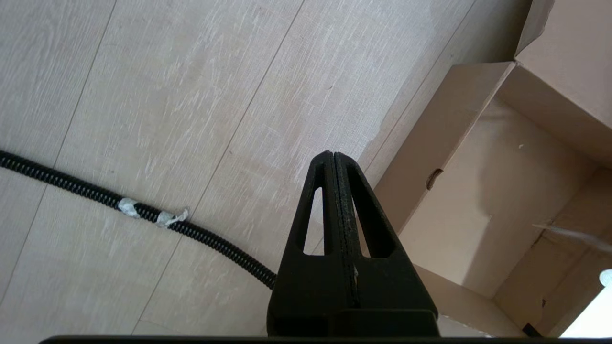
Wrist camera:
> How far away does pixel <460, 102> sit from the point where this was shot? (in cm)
~38.6 cm
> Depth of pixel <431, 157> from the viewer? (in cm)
~38.8 cm
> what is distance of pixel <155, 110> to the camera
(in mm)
~421 mm
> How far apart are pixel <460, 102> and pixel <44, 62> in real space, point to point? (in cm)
~53.1 cm
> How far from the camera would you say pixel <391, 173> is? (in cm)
~46.3 cm
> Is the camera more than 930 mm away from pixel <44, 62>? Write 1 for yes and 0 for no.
0
